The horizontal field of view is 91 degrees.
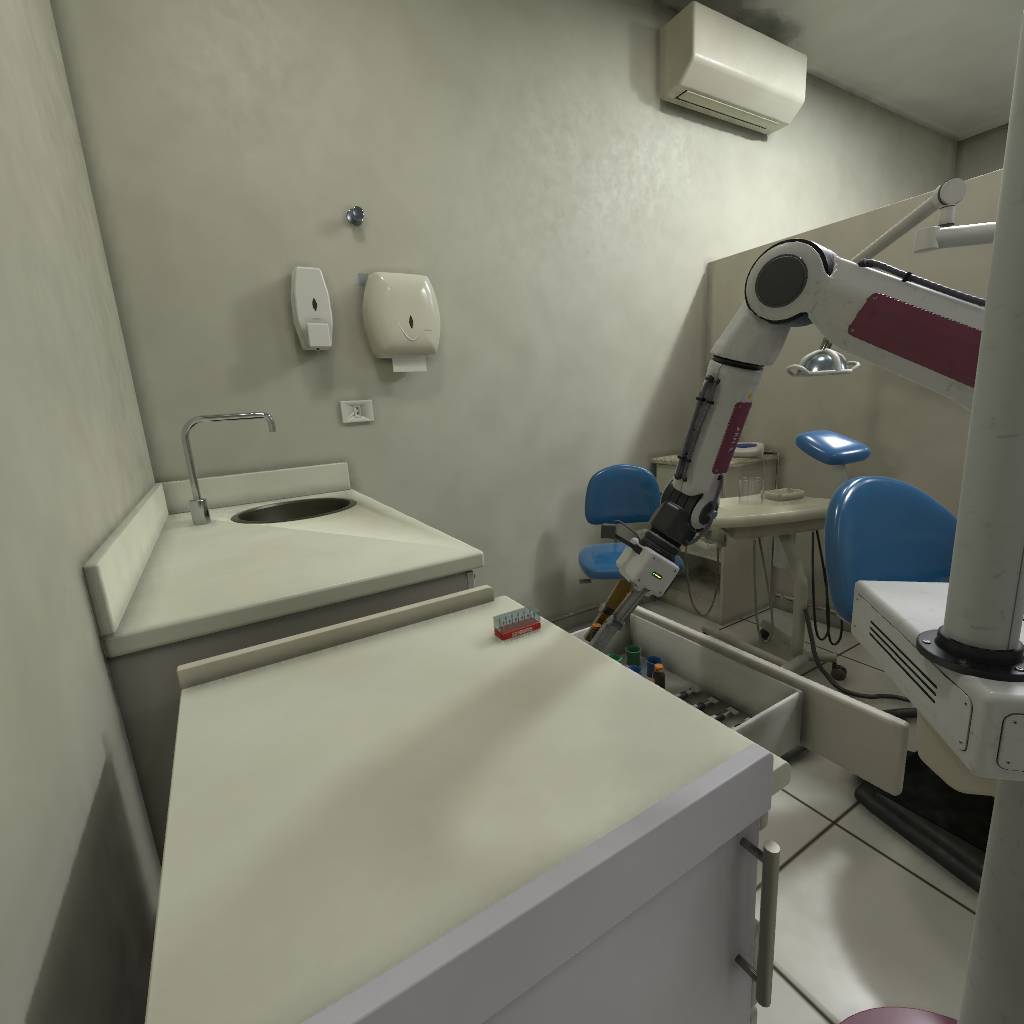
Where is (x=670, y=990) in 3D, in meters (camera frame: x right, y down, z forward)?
(0.140, 0.421, 0.442)

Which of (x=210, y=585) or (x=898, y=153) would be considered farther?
(x=898, y=153)

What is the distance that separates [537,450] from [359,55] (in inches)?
60.27

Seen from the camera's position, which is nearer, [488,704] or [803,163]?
[488,704]

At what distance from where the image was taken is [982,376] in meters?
0.42

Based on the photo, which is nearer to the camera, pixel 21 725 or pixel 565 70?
pixel 21 725

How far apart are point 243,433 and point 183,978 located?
163.3 cm

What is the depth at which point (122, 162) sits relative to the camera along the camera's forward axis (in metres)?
1.43

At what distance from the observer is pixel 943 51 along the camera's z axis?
2.72m

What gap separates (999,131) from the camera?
3.60m

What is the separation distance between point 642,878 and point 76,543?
78.3 cm

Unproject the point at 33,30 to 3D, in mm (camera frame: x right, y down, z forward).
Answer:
(-983, -990, 1031)

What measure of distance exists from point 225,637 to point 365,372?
129.2 cm

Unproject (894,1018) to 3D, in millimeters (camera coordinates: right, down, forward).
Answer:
(672, 890, 882)

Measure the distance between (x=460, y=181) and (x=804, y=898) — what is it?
244.7 cm

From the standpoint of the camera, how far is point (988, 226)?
1.25m

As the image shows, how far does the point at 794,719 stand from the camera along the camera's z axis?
29.24 inches

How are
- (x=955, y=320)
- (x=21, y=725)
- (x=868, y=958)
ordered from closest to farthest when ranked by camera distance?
1. (x=21, y=725)
2. (x=955, y=320)
3. (x=868, y=958)

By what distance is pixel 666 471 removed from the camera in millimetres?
2604

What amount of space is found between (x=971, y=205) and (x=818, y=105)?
1.76m

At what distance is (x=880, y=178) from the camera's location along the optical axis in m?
3.35

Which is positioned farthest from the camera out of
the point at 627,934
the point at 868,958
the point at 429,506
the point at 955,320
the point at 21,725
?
the point at 429,506

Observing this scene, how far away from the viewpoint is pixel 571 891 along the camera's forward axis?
0.34m
